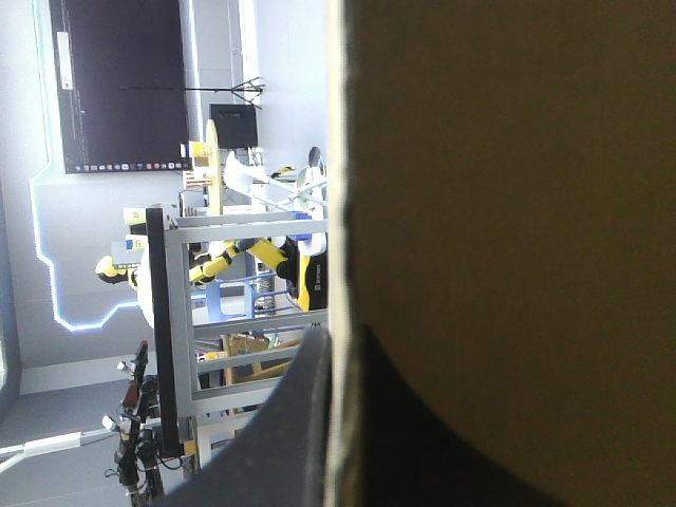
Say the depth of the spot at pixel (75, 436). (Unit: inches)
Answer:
approximately 82.2 in
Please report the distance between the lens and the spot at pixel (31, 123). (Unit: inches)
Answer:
approximately 199.0 in
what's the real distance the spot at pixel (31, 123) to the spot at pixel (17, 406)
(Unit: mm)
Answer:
approximately 2664 mm
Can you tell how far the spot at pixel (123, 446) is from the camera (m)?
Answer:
approximately 1.881 m
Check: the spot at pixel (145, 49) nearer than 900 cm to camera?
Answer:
yes
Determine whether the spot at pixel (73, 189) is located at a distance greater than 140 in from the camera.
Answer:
yes
